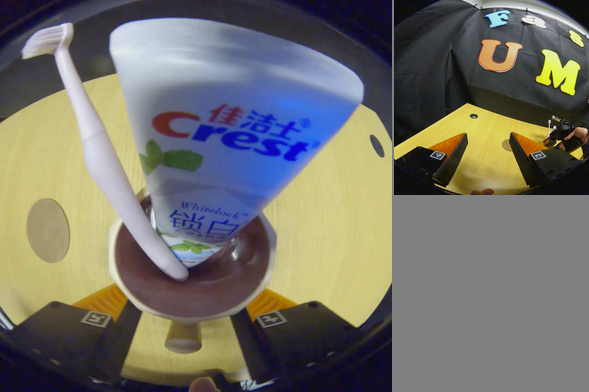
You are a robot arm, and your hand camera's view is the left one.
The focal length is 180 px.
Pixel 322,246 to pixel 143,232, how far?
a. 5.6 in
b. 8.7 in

b

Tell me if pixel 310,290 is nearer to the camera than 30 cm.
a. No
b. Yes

b

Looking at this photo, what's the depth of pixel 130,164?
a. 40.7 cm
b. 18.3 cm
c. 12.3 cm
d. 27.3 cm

b

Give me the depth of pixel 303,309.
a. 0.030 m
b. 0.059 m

b

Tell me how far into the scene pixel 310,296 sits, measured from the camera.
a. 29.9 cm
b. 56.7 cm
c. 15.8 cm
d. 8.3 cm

c

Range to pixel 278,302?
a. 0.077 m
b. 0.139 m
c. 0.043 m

a

